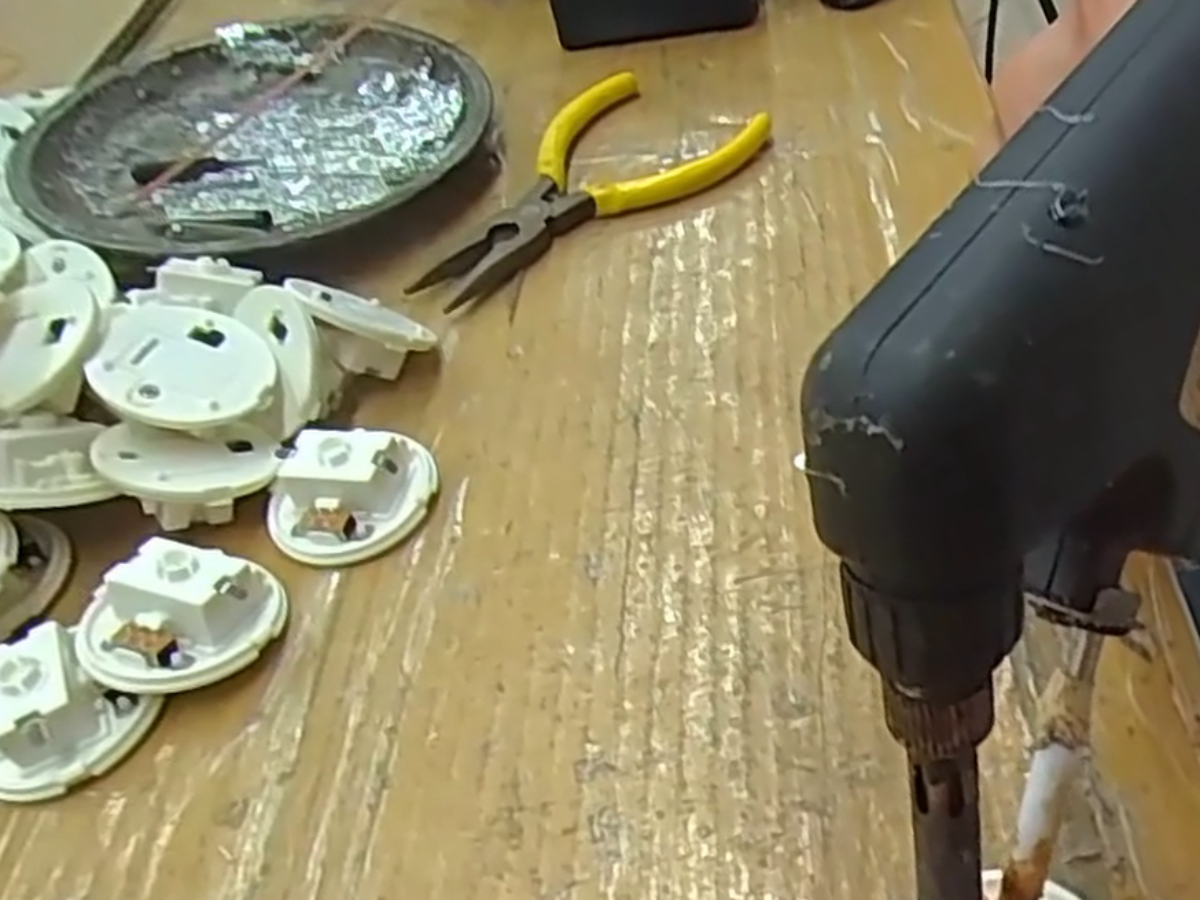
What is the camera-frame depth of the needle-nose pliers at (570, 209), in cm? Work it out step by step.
Opposite edges: (404, 291), (769, 114)
Physical size parallel to the image plane ≈ 12.6 cm
Size in pixels = √((769 - 404)² + (291 - 114)²) = 406 px
Focal length ≈ 1030 px
Depth = focal length · physical size / size in pixels = 1030 · 12.6 / 406 = 32.0 cm
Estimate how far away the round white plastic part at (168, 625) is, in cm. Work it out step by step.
Opposite edges: (80, 618), (287, 618)
Physical size parallel to the image plane ≈ 4.3 cm
Size in pixels = 287 - 80 = 207 px
Depth = focal length · physical size / size in pixels = 1030 · 4.3 / 207 = 21.4 cm
